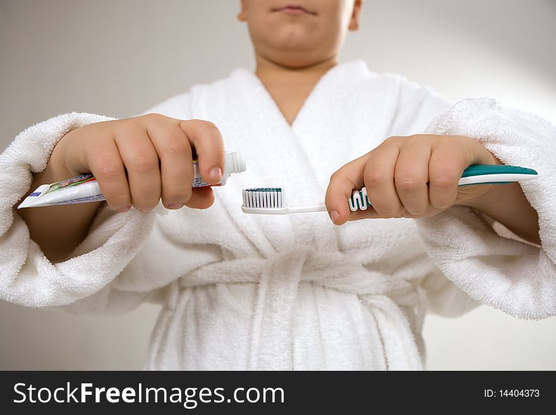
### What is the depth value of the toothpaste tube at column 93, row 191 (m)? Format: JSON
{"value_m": 0.449}

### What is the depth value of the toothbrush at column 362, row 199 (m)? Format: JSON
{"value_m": 0.474}

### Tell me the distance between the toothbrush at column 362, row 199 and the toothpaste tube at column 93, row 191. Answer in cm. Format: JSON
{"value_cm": 16.8}

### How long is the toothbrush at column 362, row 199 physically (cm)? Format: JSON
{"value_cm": 19.0}

